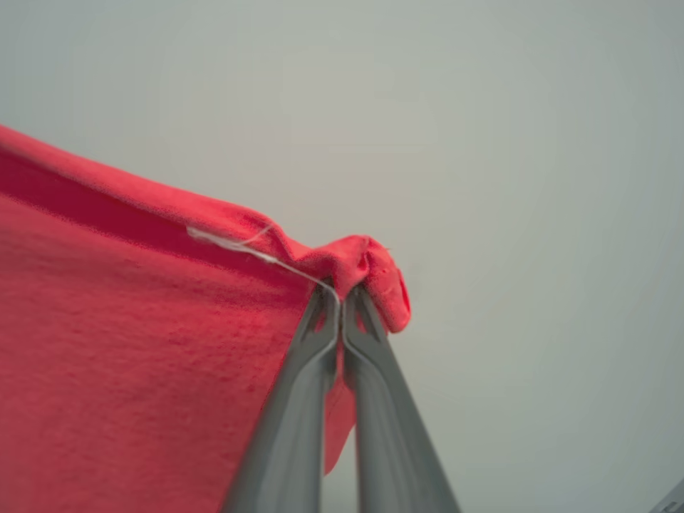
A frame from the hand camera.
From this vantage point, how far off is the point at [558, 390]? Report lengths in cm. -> 40.2 cm
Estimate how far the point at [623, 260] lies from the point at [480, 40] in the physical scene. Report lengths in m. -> 0.252 m
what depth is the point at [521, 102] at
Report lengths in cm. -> 34.8 cm
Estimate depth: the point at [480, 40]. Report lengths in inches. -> 13.4 in
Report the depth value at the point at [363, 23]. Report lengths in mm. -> 356 mm
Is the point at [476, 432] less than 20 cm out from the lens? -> no
